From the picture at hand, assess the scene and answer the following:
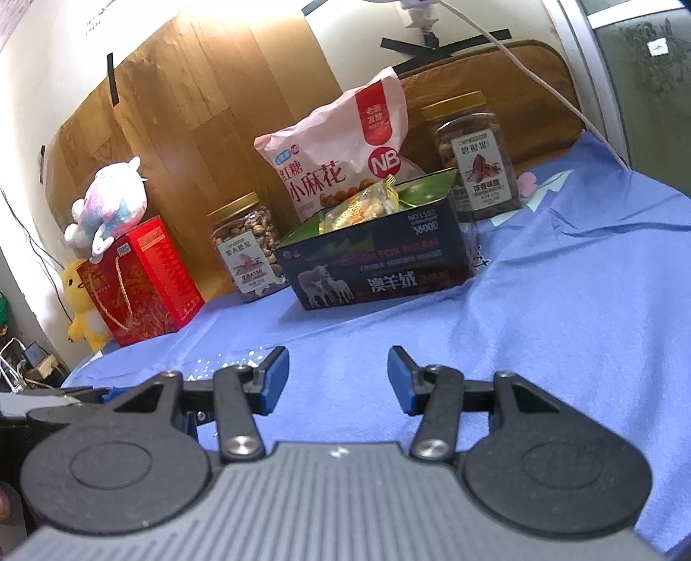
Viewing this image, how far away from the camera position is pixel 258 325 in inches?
15.48

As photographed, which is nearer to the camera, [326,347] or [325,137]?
[326,347]

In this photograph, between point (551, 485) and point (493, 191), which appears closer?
point (551, 485)

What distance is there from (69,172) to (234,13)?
52.5 cm

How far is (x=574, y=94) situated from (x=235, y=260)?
0.644m

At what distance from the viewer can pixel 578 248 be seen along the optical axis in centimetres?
23.0

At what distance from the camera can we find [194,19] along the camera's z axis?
1.275 ft

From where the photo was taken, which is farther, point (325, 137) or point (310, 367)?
point (325, 137)

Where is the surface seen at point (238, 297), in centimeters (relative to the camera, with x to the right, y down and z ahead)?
(-17.1, 3.6, 54.4)

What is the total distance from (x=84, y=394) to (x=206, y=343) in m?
0.243

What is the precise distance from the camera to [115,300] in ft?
1.678

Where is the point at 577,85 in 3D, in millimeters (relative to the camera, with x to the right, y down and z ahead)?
(418, -332, 364)

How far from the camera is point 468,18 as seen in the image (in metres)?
0.274

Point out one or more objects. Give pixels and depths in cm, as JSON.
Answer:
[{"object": "red gift box", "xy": [143, 281], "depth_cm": 48.4}, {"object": "pink snack bag", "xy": [341, 160], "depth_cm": 41.8}, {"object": "yellow plush", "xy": [82, 302], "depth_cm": 53.6}]

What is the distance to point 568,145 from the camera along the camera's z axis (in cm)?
41.1

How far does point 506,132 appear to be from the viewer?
1.384 feet

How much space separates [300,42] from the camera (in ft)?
1.355

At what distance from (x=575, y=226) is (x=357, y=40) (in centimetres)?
41.2
